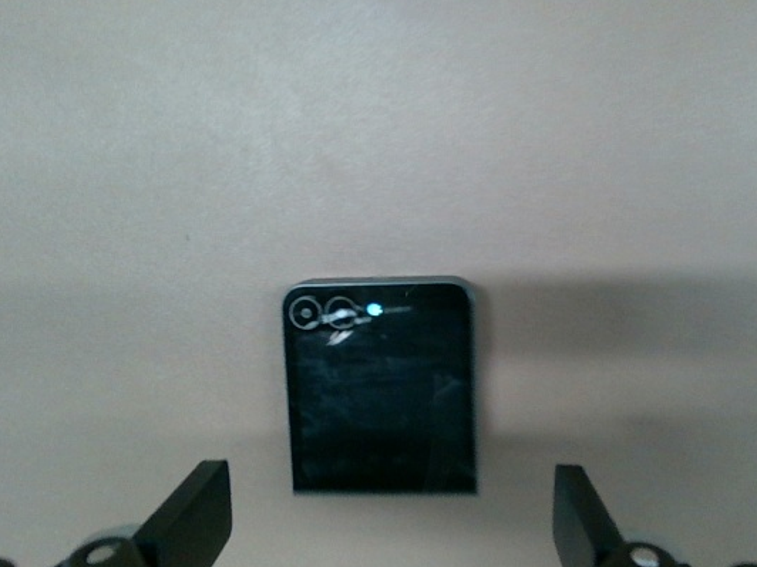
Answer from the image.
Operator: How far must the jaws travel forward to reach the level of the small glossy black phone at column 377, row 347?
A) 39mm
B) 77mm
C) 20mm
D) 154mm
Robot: A)
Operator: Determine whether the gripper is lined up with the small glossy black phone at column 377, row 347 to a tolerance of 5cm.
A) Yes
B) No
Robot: A)
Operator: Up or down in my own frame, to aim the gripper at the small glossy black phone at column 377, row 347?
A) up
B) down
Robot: A)
